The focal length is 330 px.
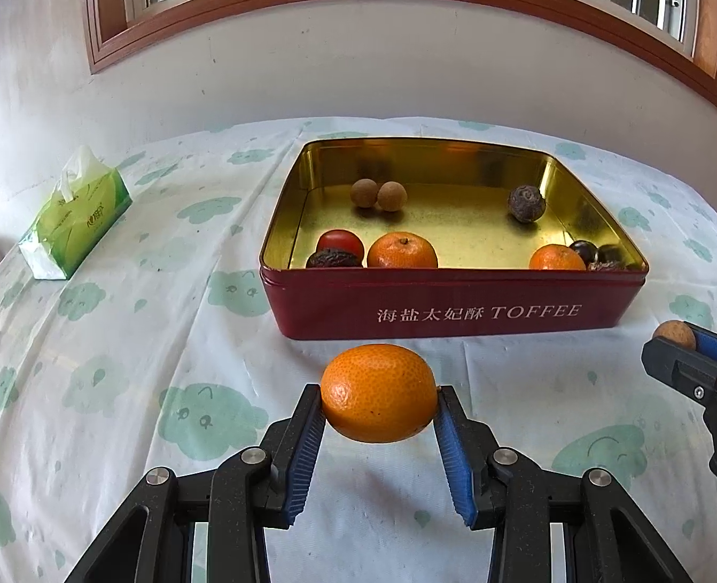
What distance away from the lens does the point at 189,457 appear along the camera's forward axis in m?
0.14

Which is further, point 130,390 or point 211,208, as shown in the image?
point 211,208

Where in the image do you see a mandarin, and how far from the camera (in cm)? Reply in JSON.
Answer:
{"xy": [379, 393], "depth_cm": 9.9}

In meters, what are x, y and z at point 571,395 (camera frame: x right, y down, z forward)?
(0.119, 0.057, 0.148)

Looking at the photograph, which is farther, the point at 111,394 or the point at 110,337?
the point at 110,337

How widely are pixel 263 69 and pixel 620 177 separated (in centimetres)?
65.7

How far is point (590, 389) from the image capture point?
14.9 cm

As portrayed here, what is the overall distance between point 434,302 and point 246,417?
4.42 inches

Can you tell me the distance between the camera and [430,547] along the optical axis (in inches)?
4.12

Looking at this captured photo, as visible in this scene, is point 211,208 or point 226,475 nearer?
point 226,475

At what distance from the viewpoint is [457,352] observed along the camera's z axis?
0.572 feet

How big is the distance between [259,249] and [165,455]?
0.16 meters

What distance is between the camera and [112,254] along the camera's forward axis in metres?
0.26

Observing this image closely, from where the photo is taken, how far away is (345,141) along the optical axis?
27.2cm

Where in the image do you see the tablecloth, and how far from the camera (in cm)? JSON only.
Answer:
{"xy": [109, 374], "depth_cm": 16.8}

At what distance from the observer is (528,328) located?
6.91 inches

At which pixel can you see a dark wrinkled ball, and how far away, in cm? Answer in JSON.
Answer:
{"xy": [526, 203], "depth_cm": 25.0}

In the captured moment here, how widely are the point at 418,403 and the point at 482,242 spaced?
0.587ft

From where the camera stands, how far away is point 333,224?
0.26 metres

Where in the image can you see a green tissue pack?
(77,214)

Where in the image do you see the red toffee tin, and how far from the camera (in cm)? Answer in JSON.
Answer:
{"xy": [451, 315], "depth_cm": 16.8}

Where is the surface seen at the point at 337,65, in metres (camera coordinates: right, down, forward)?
(-0.045, -0.420, 0.507)

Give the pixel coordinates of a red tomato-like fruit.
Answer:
(340, 245)
